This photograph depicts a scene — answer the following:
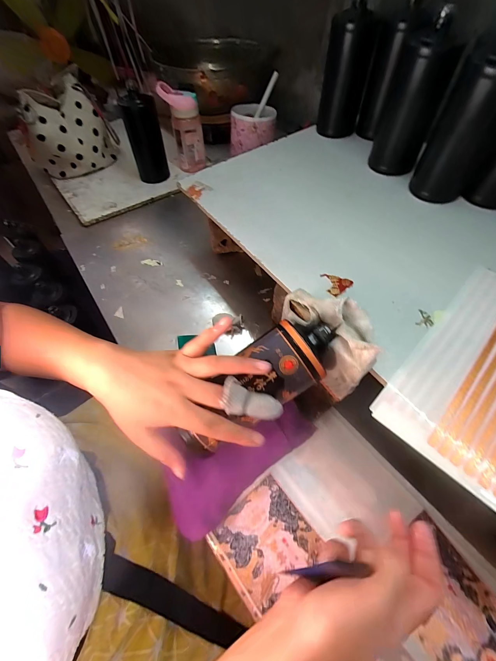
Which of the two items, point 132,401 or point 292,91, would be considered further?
point 292,91

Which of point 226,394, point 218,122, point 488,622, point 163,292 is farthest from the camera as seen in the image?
point 218,122

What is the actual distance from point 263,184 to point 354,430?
1.515ft

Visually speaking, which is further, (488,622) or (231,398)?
(488,622)

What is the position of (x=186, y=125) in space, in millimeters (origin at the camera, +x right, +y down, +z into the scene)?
(-142, -475, 648)

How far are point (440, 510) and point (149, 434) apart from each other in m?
0.35

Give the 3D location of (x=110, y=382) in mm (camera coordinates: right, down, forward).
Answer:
(-138, 52, 279)

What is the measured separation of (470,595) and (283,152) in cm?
69.7

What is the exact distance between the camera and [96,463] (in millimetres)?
372

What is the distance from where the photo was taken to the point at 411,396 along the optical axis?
0.954ft

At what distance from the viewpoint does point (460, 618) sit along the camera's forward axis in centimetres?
29.1

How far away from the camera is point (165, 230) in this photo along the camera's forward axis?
0.63 m

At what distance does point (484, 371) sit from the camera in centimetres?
29.9

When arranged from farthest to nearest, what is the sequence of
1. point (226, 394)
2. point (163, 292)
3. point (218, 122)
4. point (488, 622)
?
point (218, 122) > point (163, 292) > point (488, 622) > point (226, 394)

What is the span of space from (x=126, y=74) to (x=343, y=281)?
3.543ft

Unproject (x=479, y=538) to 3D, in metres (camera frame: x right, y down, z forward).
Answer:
(0.267, 0.240, 0.322)

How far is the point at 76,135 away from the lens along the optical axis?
65.7 cm

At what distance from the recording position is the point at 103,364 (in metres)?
0.29

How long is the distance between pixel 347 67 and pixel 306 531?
754 millimetres

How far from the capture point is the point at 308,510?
0.34 metres

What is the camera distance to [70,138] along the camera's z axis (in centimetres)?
65.1

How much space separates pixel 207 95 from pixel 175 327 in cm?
60.4

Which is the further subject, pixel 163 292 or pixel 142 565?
pixel 163 292
